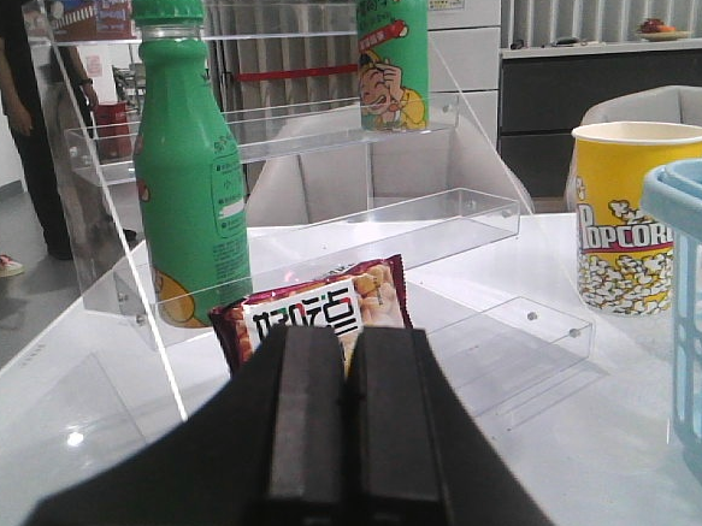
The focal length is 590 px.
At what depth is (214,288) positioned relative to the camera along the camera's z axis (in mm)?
378

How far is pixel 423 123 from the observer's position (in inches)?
21.55

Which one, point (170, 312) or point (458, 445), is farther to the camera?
point (170, 312)

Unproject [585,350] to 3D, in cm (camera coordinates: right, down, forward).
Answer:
(20.9, 7.8, 53.5)

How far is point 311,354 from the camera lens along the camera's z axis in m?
0.10

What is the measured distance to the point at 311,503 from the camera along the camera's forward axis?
0.234 feet

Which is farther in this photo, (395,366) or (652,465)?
(652,465)

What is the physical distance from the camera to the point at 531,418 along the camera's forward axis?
45.0cm

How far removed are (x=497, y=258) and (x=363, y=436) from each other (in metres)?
0.71

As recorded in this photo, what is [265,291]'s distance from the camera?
0.37 m

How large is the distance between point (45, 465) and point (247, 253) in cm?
21.0

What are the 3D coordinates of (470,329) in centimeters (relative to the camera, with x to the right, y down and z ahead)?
(11.7, 6.5, 58.5)

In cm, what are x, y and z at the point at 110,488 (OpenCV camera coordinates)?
(-2.5, 2.4, 6.4)

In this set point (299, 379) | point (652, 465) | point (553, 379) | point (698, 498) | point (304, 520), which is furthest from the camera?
point (553, 379)

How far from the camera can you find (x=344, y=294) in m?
0.39

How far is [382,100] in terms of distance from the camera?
53.1 centimetres

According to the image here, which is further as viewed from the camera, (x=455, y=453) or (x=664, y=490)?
(x=664, y=490)

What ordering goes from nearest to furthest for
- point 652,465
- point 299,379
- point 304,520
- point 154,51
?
point 304,520 → point 299,379 → point 154,51 → point 652,465

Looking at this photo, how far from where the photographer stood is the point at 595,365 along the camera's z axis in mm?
513

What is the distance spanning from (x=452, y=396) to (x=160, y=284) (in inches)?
12.71

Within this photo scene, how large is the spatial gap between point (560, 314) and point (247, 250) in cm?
35.1

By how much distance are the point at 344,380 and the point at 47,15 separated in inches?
17.40
